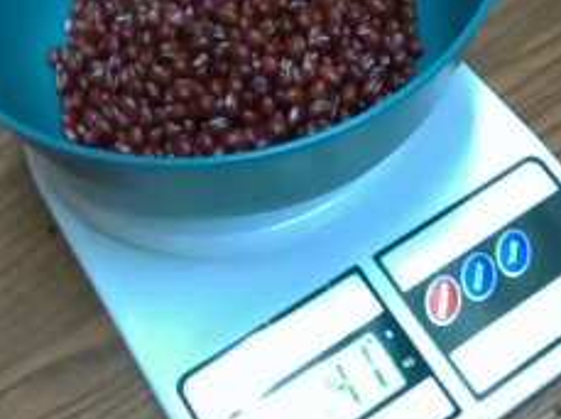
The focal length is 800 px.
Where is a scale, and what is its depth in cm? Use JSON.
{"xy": [344, 324], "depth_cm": 24.8}
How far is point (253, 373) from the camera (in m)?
0.242
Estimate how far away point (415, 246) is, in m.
0.259
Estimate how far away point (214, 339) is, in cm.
24.6
